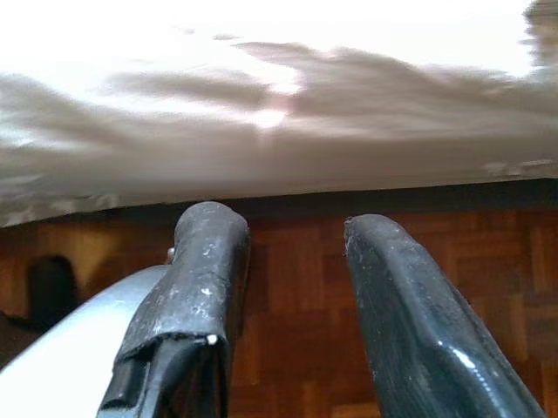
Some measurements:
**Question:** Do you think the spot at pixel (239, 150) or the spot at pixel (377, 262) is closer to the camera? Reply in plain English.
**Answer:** Closer: the spot at pixel (377, 262)

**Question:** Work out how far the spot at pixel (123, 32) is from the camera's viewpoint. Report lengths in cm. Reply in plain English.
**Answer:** The camera is 20.9 cm from the spot at pixel (123, 32).

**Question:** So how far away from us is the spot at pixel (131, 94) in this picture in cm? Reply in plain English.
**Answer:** I'd estimate 22.0 cm.

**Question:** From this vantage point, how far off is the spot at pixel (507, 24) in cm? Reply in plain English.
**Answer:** Roughly 20.4 cm from the viewpoint.

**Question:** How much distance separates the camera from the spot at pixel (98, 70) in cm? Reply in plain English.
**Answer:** Approximately 21.4 cm.

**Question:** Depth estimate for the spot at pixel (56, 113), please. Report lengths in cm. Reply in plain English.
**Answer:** Maybe 22.5 cm.

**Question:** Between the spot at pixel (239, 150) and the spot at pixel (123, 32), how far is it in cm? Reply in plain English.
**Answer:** The distance is about 10.1 cm.

